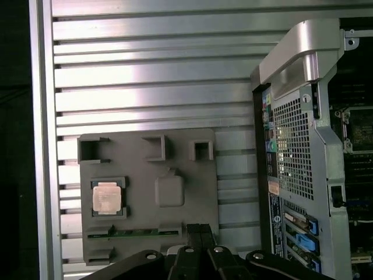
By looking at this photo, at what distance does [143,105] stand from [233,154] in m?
0.169

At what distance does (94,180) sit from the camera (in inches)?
14.08

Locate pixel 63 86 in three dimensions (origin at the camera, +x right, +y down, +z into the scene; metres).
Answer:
(-0.202, -0.093, 0.381)

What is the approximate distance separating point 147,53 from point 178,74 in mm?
61

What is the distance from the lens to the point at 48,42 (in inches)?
15.01

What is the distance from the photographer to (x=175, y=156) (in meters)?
0.374

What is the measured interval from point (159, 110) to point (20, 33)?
4.301 feet

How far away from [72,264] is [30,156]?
104.9 cm

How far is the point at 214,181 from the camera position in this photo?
0.375 meters

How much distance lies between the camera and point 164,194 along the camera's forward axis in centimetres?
23.2

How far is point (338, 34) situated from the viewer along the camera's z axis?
21.5 cm

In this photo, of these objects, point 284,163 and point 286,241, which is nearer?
point 284,163

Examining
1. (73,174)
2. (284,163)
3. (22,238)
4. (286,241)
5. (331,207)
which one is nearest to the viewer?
(331,207)

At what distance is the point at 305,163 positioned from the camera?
0.251m

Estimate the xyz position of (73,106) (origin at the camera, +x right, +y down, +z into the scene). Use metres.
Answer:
(-0.184, -0.058, 0.380)

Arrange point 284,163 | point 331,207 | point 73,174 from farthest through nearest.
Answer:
point 73,174 > point 284,163 > point 331,207

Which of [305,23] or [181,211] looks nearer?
[305,23]

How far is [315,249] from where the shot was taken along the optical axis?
236mm

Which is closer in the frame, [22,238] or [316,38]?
[316,38]

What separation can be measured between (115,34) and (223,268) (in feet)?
1.296

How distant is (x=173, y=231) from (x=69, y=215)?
173 millimetres

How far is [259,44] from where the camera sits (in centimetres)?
38.9

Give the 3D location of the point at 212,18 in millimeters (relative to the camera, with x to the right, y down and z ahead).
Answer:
(46, -209, 389)
